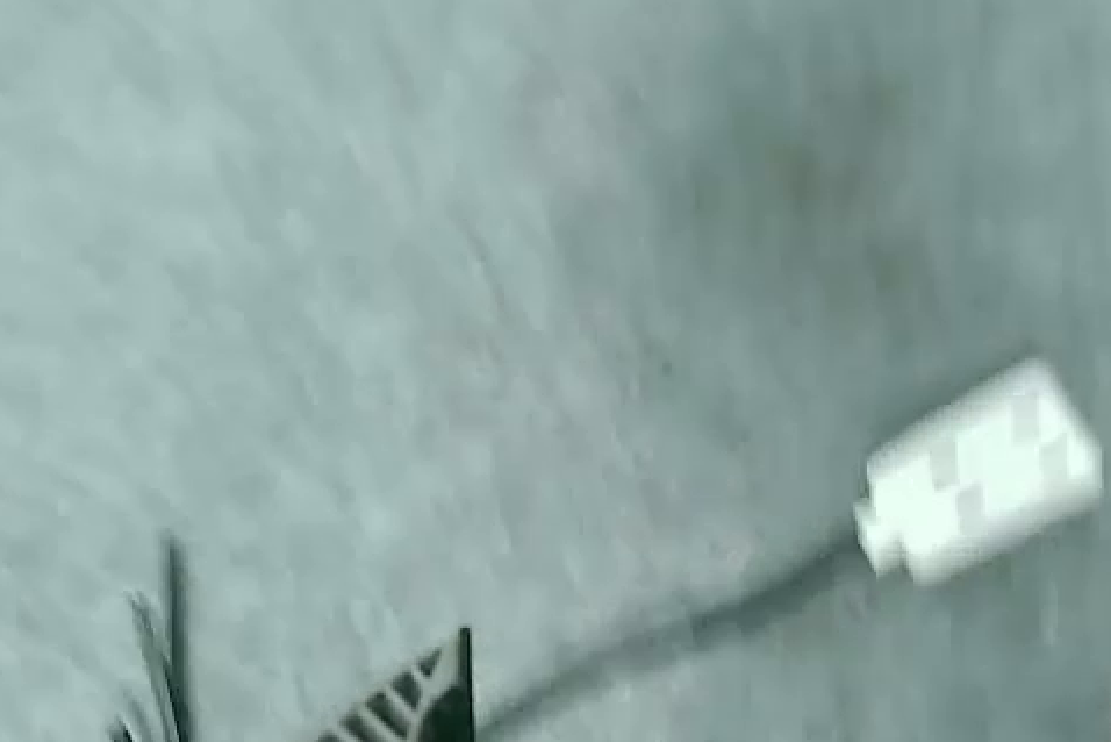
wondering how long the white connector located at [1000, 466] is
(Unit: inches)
Looks like 2.5 inches.
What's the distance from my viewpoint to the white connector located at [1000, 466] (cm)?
Close to 27.4 centimeters.
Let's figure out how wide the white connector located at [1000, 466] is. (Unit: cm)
Around 4.0 centimeters, I'd say.
